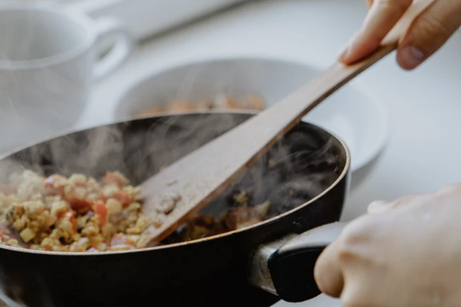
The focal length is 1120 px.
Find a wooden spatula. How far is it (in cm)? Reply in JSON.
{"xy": [248, 141], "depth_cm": 65.4}
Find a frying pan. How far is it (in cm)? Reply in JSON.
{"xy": [168, 267], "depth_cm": 55.2}
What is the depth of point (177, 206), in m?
0.650
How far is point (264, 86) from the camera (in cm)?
88.3
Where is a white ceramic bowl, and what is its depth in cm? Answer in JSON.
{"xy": [269, 86], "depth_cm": 88.2}
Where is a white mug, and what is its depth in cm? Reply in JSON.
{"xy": [28, 67], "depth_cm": 76.1}
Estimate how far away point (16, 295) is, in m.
0.578
